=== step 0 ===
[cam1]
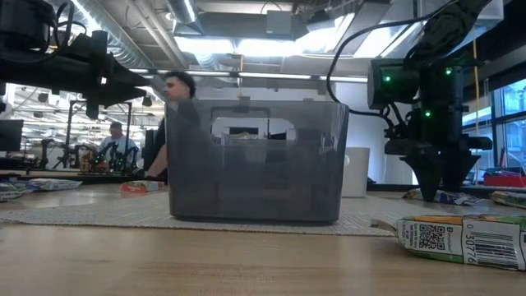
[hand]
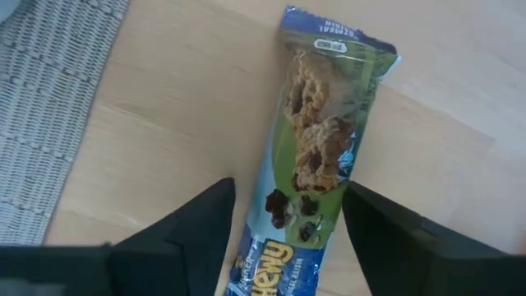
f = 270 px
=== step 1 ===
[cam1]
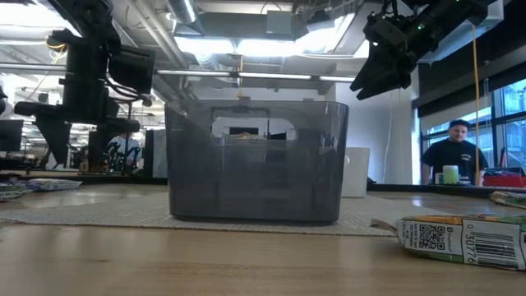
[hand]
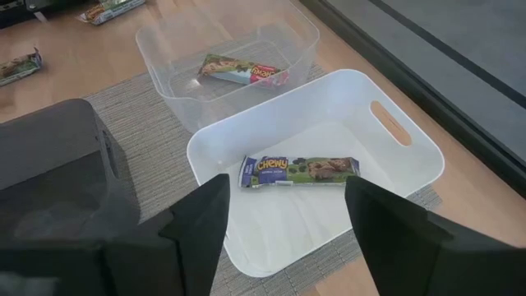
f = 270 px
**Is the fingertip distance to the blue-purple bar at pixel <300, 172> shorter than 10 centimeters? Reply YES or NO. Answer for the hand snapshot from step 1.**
NO

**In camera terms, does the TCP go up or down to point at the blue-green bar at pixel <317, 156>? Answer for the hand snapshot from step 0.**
up

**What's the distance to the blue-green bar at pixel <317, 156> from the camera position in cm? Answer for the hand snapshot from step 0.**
about 8.5 centimeters

